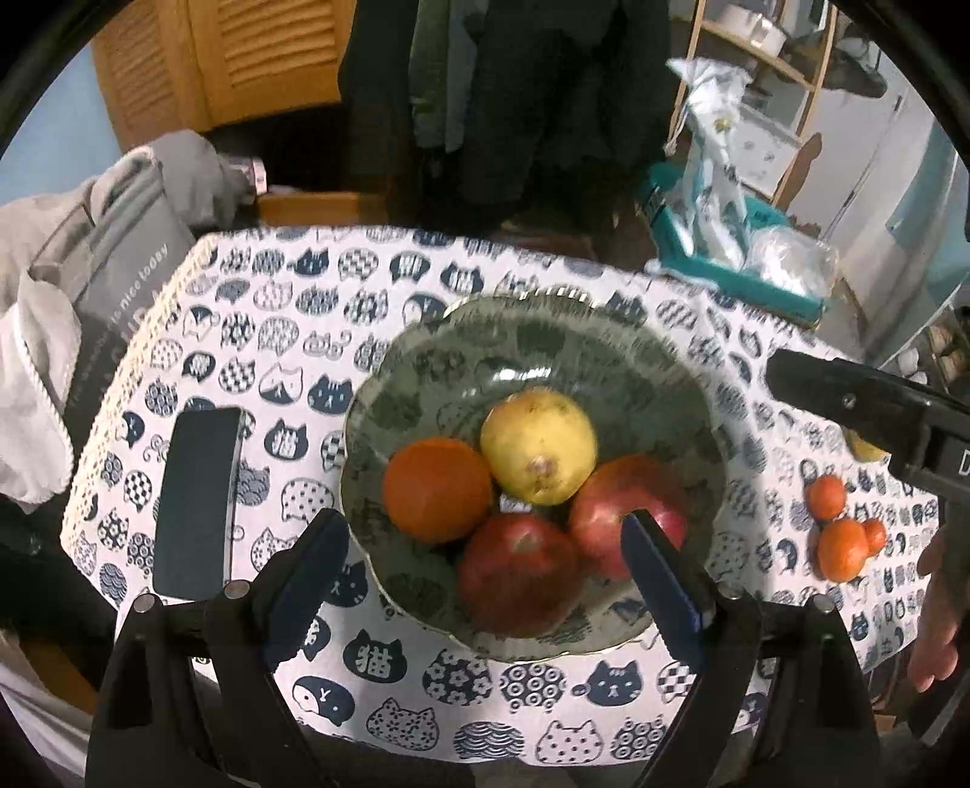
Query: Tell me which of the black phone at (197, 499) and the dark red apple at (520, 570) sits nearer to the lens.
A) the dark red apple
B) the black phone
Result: A)
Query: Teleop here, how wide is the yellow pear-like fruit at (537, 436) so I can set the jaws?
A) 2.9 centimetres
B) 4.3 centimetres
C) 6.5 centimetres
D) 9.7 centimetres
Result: C)
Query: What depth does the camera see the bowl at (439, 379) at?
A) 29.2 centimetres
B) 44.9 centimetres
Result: A)
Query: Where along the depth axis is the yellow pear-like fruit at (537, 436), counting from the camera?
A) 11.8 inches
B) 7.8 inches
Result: B)
